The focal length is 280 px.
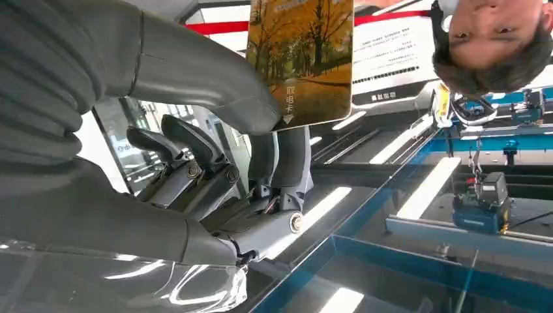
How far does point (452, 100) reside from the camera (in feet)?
6.009

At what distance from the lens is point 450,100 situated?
6.005ft

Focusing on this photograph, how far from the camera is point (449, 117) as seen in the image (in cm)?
188.6
